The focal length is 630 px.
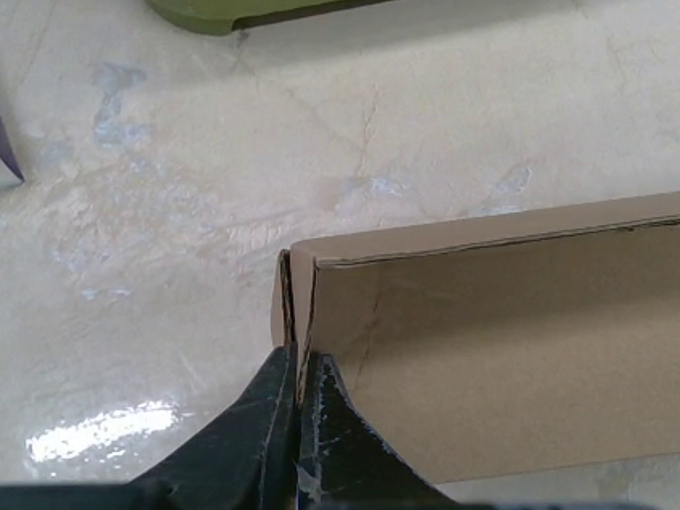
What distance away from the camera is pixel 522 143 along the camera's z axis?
38.1 cm

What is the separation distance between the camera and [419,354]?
15.4 centimetres

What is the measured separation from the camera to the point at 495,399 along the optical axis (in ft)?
0.52

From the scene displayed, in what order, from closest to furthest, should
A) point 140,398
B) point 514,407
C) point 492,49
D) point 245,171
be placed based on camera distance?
point 514,407, point 140,398, point 245,171, point 492,49

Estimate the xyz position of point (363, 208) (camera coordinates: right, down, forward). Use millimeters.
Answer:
(13, -27, 360)

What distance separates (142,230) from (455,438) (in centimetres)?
24.0

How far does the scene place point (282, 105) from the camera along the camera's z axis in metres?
0.38

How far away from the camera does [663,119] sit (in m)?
0.40

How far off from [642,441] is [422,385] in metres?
0.06

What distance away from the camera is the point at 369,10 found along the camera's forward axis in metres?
0.40

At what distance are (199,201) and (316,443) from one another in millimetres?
280

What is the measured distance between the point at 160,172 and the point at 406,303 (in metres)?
0.24

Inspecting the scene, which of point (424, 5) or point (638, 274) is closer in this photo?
point (638, 274)

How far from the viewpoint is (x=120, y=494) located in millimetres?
34

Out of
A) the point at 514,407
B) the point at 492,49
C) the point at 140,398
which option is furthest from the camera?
the point at 492,49

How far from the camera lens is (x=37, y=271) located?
33.3cm

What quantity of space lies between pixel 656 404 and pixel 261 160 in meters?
0.26

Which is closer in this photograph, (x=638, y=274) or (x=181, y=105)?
(x=638, y=274)

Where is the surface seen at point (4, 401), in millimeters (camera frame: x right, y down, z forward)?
(-169, 74, 312)

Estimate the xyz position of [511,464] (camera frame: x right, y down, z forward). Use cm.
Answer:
(4.3, 5.3, 15.8)

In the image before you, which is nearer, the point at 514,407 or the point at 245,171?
the point at 514,407

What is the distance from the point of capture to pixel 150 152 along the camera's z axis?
35.9 centimetres

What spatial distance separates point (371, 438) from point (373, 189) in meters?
0.28
